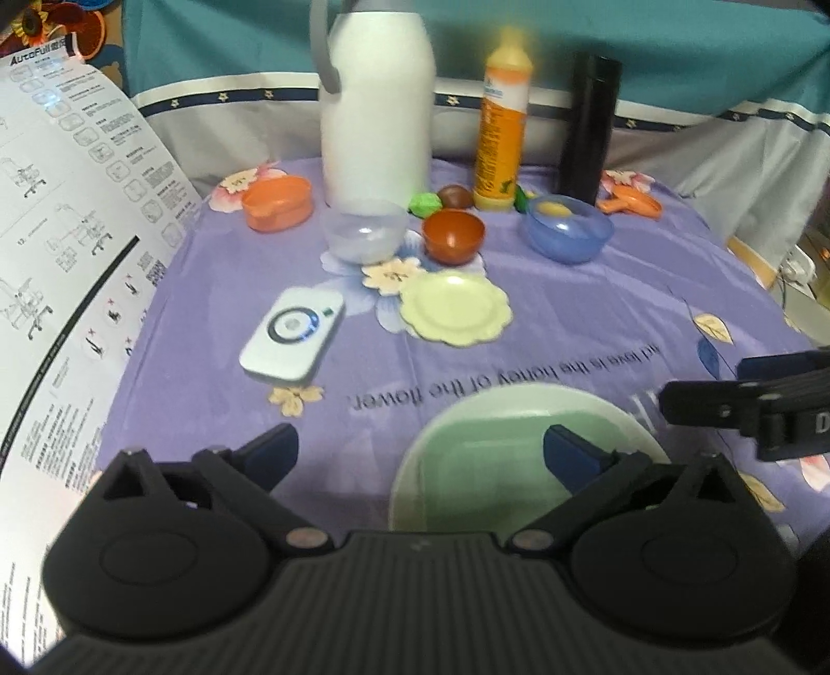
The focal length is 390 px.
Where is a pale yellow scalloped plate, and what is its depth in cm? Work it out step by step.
Location: (455, 309)
Edges: (400, 308), (510, 308)
Apparent span = 510 - 400 = 110 px
Real span: about 9.9 cm
Distance = focal length * real span / apparent span = 390 * 9.9 / 110 = 35.1 cm
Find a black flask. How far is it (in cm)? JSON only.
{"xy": [589, 125], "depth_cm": 41.1}
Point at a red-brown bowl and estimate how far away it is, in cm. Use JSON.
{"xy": [453, 237], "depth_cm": 39.9}
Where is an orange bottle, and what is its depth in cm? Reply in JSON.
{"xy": [501, 130], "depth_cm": 39.6}
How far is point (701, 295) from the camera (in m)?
0.373
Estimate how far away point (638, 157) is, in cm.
54.2
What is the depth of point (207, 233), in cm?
42.3
